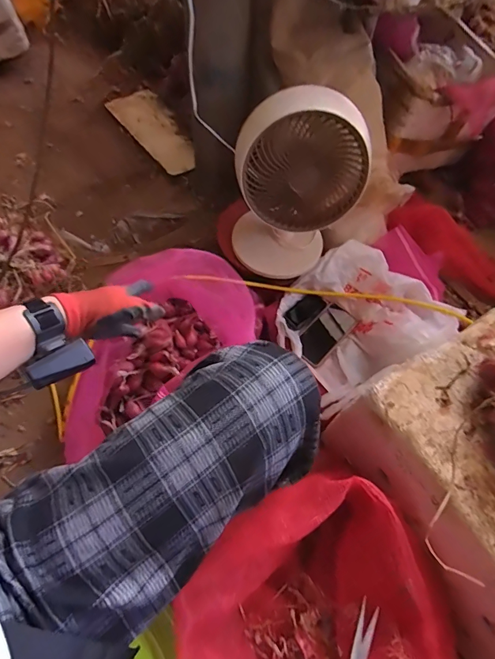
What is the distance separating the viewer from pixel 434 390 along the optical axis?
55.4 centimetres

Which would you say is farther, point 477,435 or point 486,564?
point 477,435

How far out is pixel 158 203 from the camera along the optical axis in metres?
1.272

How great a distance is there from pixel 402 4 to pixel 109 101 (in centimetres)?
113.6

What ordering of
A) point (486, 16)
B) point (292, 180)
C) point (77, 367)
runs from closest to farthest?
point (77, 367) < point (292, 180) < point (486, 16)

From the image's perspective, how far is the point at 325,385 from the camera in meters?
0.838

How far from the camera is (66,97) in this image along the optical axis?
1441mm

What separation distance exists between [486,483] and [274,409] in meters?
0.324

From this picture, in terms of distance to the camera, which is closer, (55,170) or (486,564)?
(486,564)

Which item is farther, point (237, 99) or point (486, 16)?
point (486, 16)

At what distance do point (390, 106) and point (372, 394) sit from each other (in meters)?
0.864

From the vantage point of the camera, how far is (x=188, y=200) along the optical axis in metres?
1.238

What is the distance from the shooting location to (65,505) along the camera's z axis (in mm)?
352

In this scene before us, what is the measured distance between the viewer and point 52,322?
17.32 inches

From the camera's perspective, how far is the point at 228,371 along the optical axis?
408 millimetres

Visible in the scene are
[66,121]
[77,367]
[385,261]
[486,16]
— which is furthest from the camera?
[66,121]

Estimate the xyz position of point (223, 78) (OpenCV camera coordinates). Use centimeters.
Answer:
(-5.8, -60.5, 92.4)

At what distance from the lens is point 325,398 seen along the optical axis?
823 millimetres

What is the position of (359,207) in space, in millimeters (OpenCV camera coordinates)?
(264, -288, 906)

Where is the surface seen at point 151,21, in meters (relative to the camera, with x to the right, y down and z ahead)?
(-0.358, -1.152, 1.434)

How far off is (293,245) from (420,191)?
2.231ft

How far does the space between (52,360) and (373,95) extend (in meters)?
0.810

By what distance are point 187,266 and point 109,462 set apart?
0.370 meters
